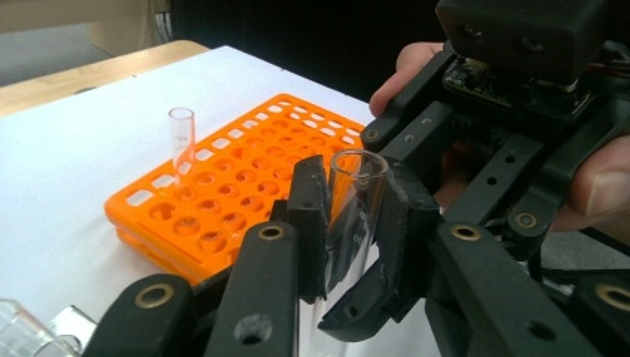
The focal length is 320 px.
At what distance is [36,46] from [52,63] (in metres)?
0.22

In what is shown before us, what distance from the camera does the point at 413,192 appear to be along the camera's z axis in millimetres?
80

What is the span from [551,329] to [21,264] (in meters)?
0.31

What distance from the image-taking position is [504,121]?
110 mm

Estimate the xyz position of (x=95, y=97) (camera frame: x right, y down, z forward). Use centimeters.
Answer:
(-27.2, -10.1, 39.8)

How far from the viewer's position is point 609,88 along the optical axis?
0.320 ft

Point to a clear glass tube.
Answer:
[355, 201]

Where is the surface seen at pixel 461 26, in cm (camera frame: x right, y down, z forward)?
(4.5, -4.6, 9.7)

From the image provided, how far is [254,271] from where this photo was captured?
0.06 m

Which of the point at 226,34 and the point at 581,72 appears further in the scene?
the point at 226,34

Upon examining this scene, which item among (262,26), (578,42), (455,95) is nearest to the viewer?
(578,42)

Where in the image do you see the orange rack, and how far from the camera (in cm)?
[223,194], 25.7 cm

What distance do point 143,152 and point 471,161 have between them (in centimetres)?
31.6

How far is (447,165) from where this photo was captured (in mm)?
161

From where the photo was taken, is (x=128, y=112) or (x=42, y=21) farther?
(x=42, y=21)

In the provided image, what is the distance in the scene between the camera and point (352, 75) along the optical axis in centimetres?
114.8

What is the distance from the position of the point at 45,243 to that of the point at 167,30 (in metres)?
1.71

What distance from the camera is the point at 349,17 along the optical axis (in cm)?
106.3

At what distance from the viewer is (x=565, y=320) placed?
0.05 meters
